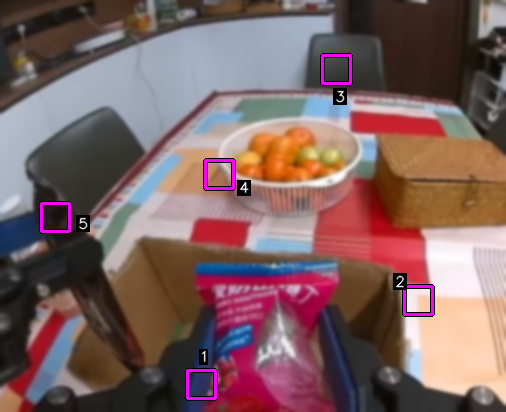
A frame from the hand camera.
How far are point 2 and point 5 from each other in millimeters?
413 mm
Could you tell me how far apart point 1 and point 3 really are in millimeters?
1666 mm
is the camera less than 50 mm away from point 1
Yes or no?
no
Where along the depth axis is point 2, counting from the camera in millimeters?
376 mm
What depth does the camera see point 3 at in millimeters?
1505 mm
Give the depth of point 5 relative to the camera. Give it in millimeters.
150 mm
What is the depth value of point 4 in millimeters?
684 mm
